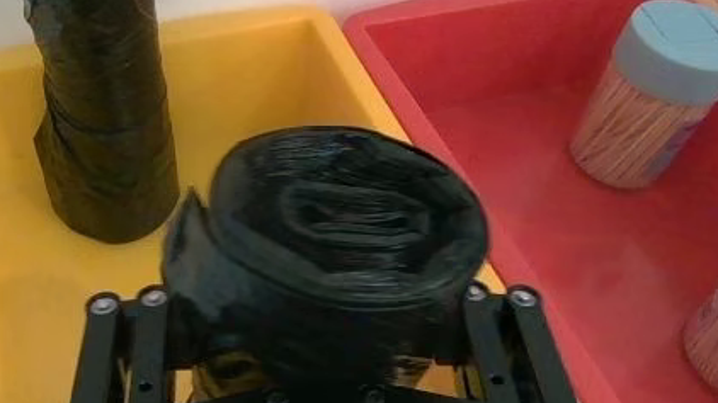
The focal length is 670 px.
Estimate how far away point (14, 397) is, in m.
0.26
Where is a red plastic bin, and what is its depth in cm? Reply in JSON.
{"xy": [487, 70], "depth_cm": 36.9}
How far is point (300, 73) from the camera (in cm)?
33.6
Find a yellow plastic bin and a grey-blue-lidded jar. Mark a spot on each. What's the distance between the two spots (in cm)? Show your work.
Yellow plastic bin: at (0, 278), depth ~ 28.8 cm
Grey-blue-lidded jar: at (681, 53), depth ~ 29.3 cm
Difference in the image plane ~ 31.3 cm
Depth difference = 29.3 - 28.8 = 0.5 cm
Straight-line distance = sqrt(difference in the image plane**2 + depth difference**2) = sqrt(31.3**2 + 0.5**2) = 31.3 cm
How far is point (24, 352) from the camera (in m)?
0.27
